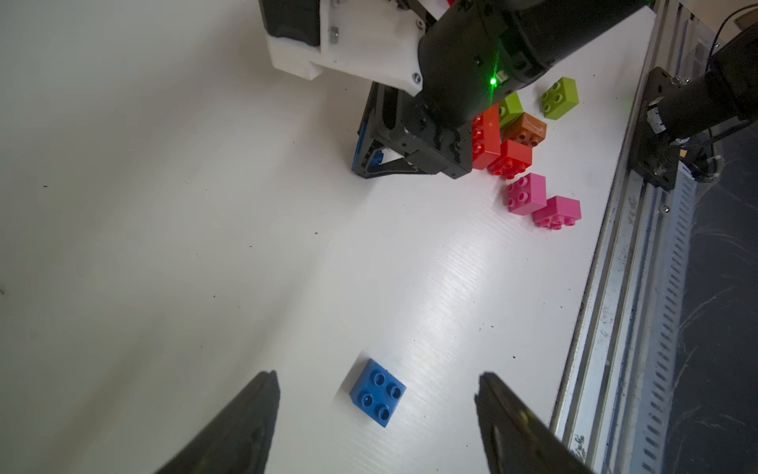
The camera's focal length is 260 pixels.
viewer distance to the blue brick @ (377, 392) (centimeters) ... 20.7
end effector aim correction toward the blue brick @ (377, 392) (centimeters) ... right: 0.0, down: 10.8
